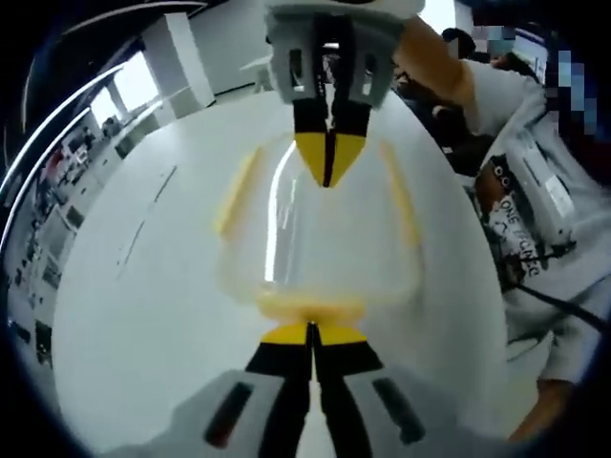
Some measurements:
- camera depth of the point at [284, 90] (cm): 10.4
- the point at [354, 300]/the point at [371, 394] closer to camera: point at [371, 394]
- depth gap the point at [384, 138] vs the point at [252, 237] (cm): 8.5
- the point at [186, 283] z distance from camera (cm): 21.2
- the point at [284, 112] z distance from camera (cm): 45.5
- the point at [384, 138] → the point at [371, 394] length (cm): 37.1
